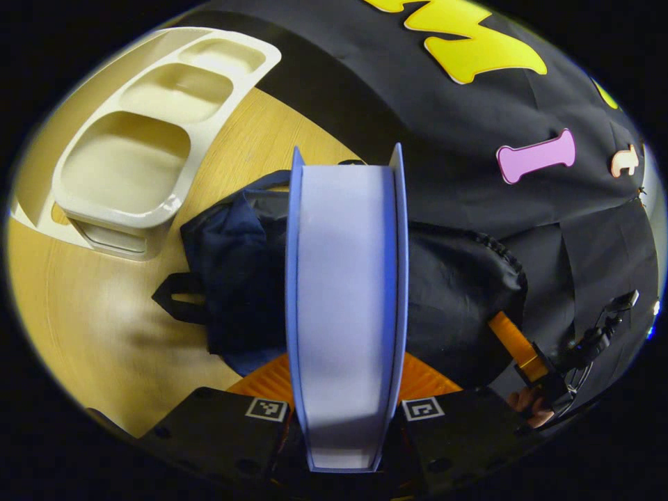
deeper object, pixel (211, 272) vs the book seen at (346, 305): pixel (211, 272)
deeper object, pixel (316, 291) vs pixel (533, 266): pixel (533, 266)
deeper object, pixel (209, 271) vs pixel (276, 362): pixel (209, 271)
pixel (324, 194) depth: 0.090 metres
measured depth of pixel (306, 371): 0.079 metres
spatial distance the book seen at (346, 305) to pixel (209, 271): 0.173 metres
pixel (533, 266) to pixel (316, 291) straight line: 0.913 metres
